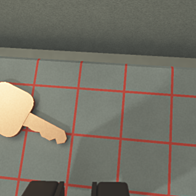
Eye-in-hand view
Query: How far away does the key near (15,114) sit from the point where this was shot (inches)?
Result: That's 5.1in.
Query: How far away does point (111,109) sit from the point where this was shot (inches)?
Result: That's 5.1in.
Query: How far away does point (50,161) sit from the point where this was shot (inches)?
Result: That's 4.9in.
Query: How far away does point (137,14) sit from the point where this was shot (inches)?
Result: That's 21.7in.
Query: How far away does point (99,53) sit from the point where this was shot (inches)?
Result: That's 31.1in.
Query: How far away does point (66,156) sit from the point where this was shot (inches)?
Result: That's 4.9in.
